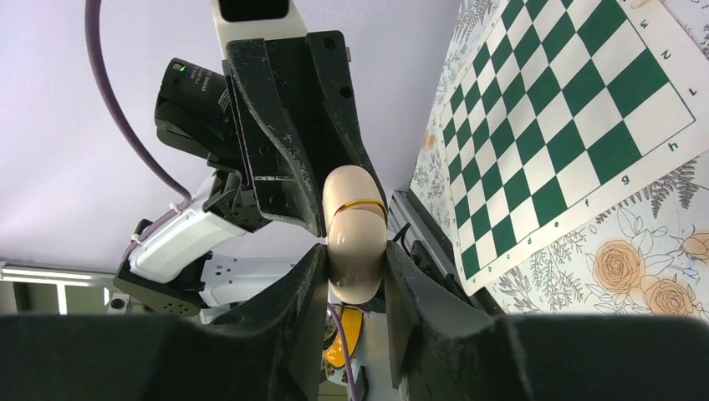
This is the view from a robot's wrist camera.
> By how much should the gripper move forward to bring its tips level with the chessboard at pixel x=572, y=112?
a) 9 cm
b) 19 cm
b
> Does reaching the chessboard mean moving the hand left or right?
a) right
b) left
a
